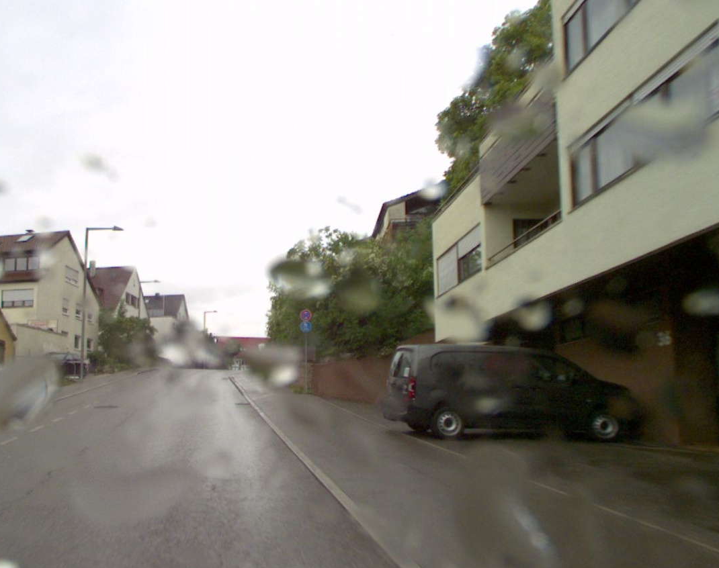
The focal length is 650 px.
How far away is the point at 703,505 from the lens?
7.22m

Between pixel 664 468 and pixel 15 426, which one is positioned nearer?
pixel 664 468

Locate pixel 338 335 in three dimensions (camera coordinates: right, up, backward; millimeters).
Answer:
(-1007, -2038, -26389)

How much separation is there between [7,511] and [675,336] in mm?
12240

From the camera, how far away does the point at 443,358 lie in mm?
13148

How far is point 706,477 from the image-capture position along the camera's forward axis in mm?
8697

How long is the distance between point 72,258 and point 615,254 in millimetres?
46792

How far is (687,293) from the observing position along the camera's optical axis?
14.0 metres

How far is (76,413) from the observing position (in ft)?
51.2

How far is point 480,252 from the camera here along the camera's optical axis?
19.0m

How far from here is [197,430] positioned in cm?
1289

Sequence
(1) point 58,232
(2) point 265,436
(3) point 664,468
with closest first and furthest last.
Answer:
(3) point 664,468 < (2) point 265,436 < (1) point 58,232

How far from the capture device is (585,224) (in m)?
13.4

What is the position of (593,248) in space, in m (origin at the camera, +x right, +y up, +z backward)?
(3.91, 0.54, -13.09)

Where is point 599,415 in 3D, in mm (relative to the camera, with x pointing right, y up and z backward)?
(4320, -2526, -13637)

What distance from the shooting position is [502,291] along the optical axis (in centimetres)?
1711

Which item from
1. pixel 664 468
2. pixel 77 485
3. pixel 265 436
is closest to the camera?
pixel 77 485

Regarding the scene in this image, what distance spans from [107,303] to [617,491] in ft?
210

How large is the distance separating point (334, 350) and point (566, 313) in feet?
33.2

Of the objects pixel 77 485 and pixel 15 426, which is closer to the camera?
pixel 77 485

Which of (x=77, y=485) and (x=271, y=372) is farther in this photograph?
(x=271, y=372)

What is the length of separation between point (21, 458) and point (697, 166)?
1042 centimetres

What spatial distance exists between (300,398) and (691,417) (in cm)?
1161
